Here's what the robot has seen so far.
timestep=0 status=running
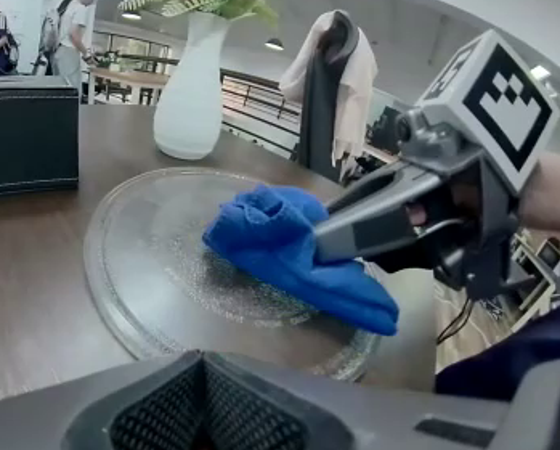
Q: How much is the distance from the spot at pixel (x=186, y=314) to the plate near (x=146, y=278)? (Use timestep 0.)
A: approx. 1.4 inches
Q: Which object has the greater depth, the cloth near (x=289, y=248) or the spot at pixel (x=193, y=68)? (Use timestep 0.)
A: the spot at pixel (x=193, y=68)
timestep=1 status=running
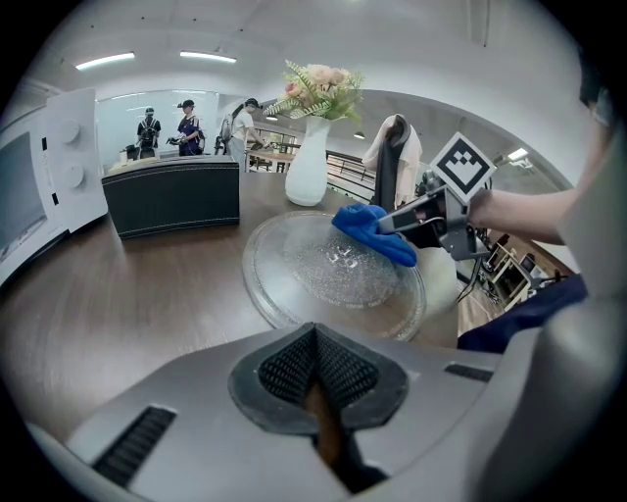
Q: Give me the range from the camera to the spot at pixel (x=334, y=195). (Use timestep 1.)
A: approx. 20.5 inches
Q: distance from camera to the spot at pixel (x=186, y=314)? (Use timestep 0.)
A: approx. 5.1 inches
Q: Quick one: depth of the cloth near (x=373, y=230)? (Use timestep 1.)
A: approx. 8.7 inches
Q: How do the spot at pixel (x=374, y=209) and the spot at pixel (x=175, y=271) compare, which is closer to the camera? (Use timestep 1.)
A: the spot at pixel (x=175, y=271)
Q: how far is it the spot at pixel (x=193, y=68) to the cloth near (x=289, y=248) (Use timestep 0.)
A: approx. 11.0 inches
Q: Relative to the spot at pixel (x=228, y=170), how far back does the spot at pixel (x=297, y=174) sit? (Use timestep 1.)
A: approx. 5.4 inches
